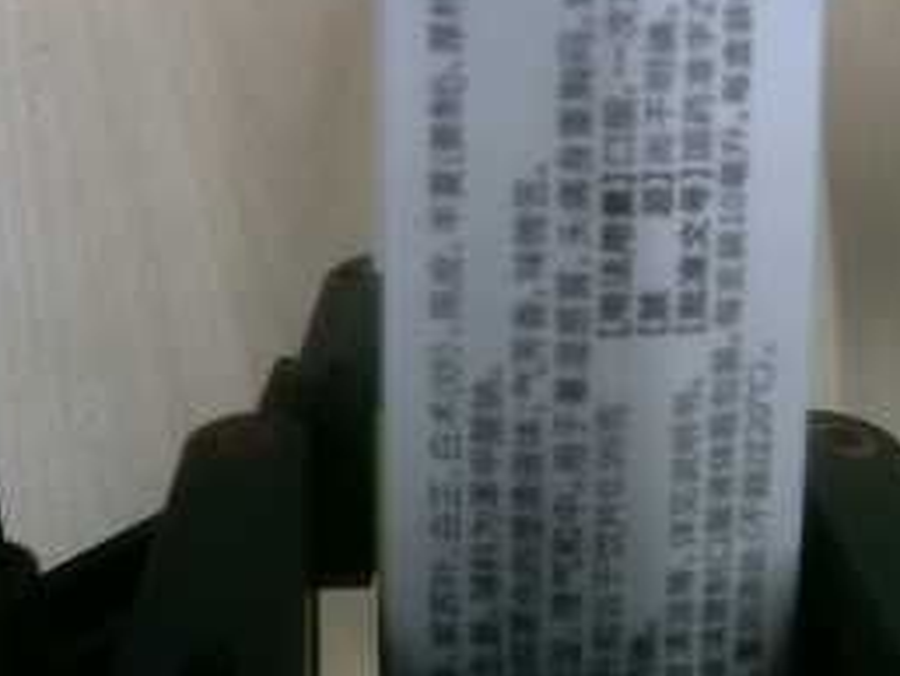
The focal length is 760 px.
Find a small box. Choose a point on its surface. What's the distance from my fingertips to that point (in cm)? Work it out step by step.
Where the fingertips would meet: pixel (486, 306), depth ≈ 11.2 cm
Small box: pixel (604, 246), depth ≈ 5.9 cm
Forward = object depth - fingertip depth = 5.9 - 11.2 = -5.3 cm
Right of the fingertips ≈ 0.5 cm
Down from the fingertips ≈ -0.8 cm
Distance = √(forward² + right² + down²) = √((-5.3)² + 0.5² + (-0.8)²) = 5.4 cm
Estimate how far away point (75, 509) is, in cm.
14.5
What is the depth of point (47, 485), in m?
0.144
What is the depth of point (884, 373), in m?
0.147
